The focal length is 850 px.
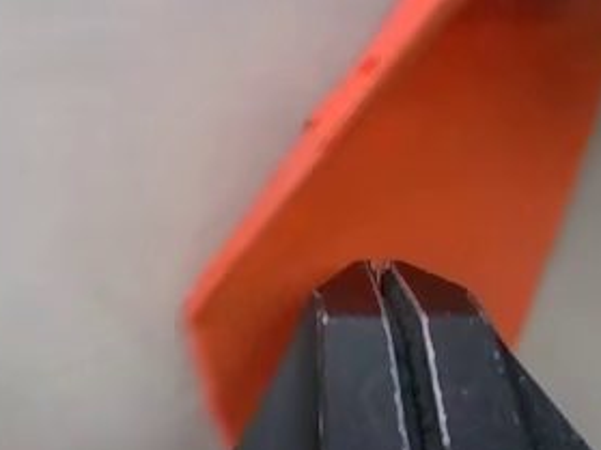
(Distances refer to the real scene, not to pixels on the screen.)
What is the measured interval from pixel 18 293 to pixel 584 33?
0.10 m

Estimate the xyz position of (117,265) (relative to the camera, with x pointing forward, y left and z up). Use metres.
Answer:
(0.104, 0.022, -0.005)

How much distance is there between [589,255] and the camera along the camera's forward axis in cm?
11.9

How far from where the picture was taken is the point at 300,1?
0.14 meters

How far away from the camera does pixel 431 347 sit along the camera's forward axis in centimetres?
7.2

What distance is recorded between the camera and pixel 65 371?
0.09 metres

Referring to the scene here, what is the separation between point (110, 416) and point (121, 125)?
4.4 centimetres

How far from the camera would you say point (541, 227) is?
0.389 feet

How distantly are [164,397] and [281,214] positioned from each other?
2.9cm

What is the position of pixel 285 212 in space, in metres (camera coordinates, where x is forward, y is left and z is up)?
(0.110, 0.002, 0.002)

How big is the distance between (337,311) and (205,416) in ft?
0.07

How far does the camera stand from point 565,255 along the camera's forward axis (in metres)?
0.12

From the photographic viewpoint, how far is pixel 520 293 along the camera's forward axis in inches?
4.38

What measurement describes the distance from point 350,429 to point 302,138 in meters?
0.06

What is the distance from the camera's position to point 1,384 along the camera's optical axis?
0.09 meters

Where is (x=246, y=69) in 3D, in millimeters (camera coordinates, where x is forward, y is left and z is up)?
(128, 8, 23)

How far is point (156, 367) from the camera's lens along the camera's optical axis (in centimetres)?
9.6

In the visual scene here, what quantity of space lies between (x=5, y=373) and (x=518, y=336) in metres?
0.06
